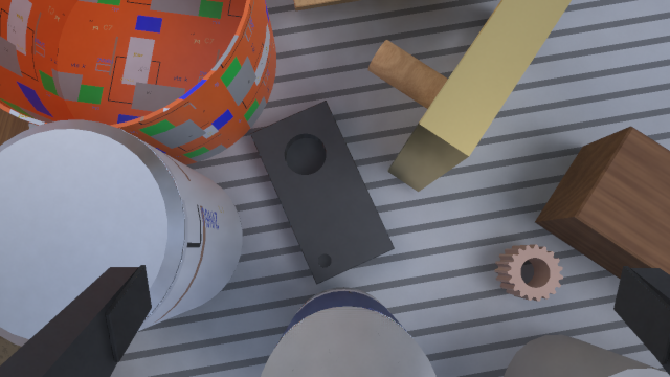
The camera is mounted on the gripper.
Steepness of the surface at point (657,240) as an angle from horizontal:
0°
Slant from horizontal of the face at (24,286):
0°
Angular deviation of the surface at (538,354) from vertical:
0°
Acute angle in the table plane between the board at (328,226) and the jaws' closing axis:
66°
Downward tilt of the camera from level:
83°
